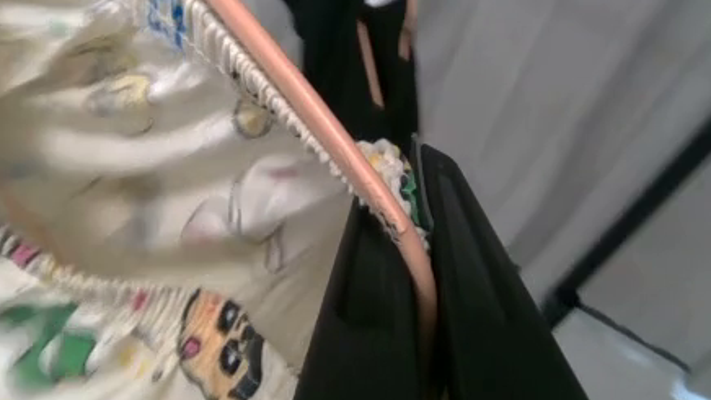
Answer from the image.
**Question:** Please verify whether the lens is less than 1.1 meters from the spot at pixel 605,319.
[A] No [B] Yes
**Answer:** A

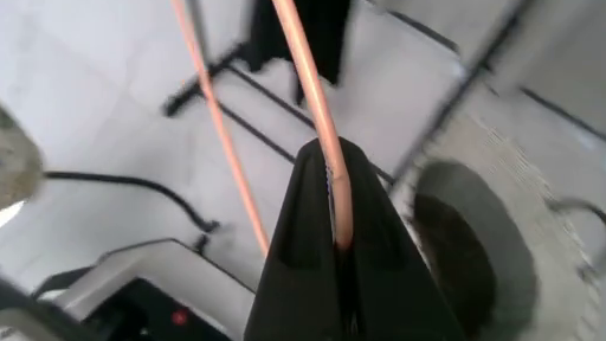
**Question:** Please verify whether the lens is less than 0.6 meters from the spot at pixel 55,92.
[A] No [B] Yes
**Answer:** A

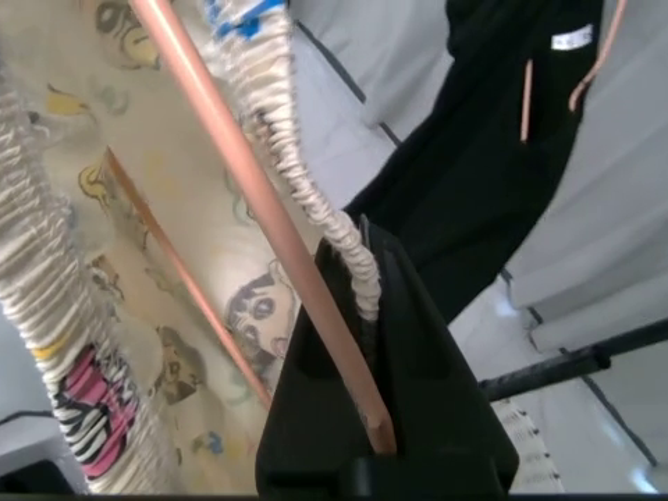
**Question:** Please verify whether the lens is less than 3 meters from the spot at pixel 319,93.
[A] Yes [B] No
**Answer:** A

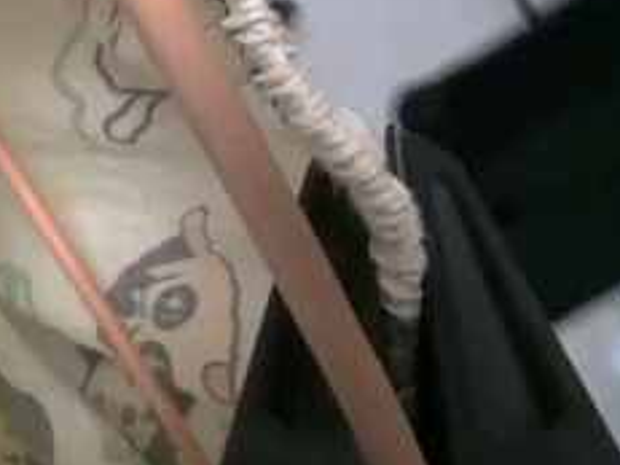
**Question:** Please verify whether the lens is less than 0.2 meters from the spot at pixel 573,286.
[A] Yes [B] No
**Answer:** B

